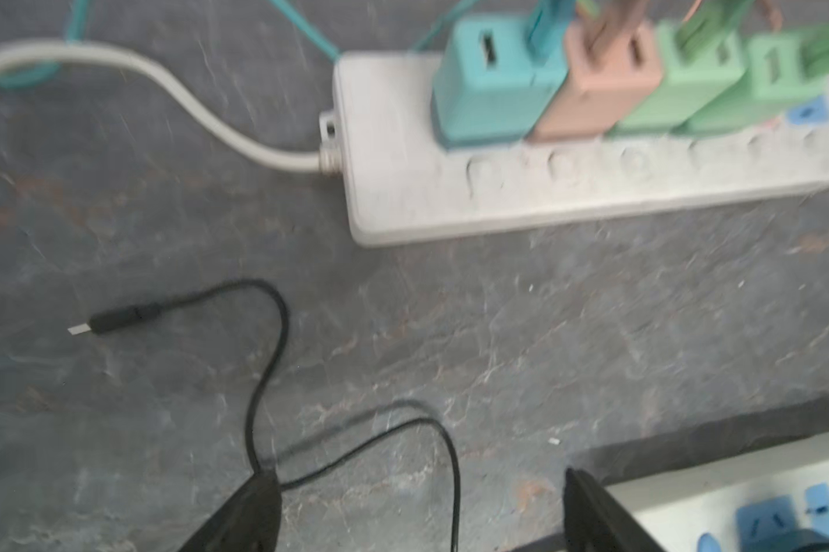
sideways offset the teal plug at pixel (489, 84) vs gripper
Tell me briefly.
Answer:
Approximately 2.3 cm right.
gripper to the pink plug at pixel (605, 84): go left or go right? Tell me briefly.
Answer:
My answer: right.
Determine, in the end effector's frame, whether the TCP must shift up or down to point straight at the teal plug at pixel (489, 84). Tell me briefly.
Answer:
You'd move up.
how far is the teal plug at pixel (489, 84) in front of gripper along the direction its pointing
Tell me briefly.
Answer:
It's 8.2 cm.
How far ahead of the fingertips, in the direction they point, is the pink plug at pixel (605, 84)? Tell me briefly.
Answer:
It's 9.5 cm.
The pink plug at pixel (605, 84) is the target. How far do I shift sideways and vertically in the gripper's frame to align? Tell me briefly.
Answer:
The gripper should go 6.8 cm right and 7.8 cm up.
